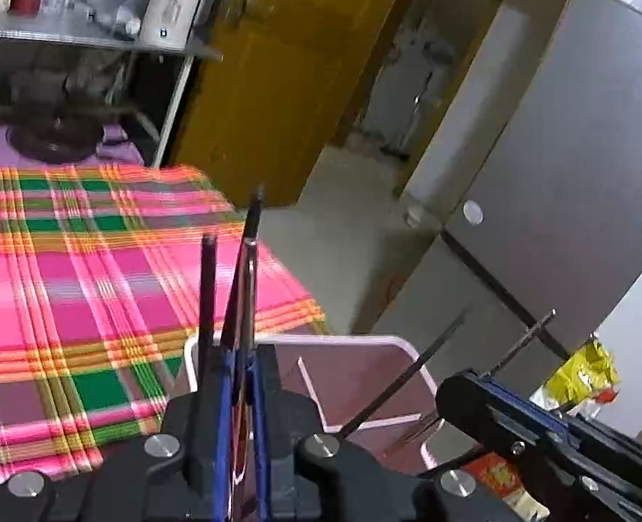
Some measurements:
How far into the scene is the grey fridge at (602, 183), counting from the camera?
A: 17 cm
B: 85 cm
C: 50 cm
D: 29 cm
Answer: B
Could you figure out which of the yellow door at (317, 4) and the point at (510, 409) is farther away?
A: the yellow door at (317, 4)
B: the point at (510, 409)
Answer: A
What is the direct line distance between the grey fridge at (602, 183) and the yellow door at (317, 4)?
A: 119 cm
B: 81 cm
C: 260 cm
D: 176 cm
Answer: A
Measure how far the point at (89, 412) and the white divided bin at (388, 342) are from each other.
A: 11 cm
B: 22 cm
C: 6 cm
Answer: B
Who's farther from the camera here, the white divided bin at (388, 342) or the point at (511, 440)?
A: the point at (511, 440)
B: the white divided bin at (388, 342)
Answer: B
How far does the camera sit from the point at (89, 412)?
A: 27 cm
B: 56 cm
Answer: A
